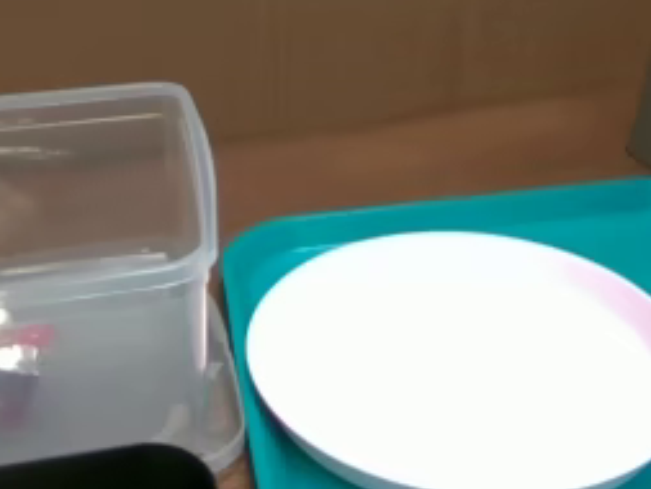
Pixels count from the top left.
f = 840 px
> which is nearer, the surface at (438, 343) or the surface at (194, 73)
the surface at (438, 343)
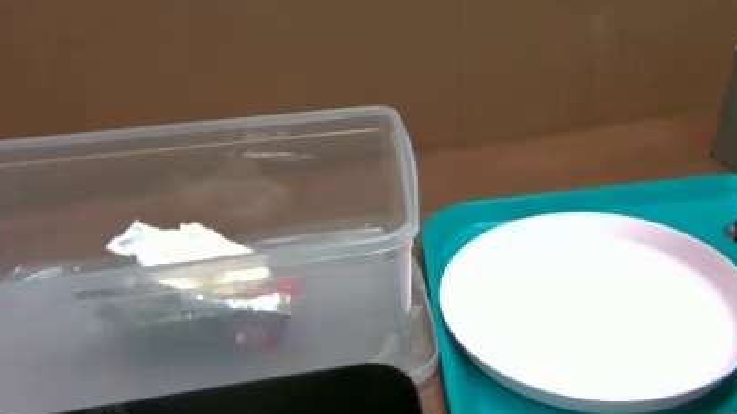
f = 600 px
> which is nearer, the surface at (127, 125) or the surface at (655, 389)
the surface at (655, 389)
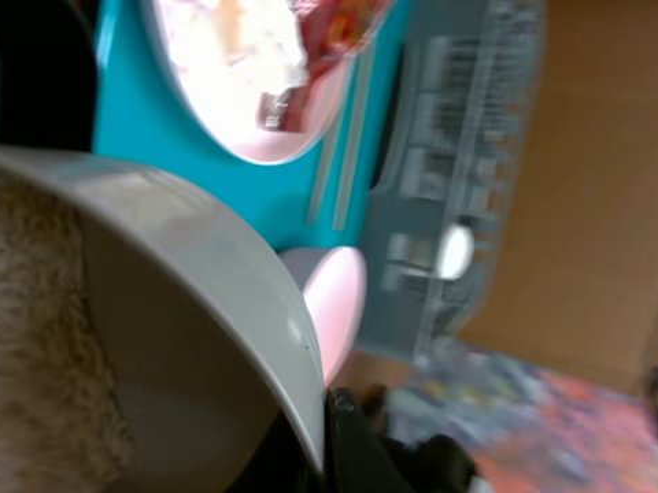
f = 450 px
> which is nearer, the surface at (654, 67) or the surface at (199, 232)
the surface at (199, 232)
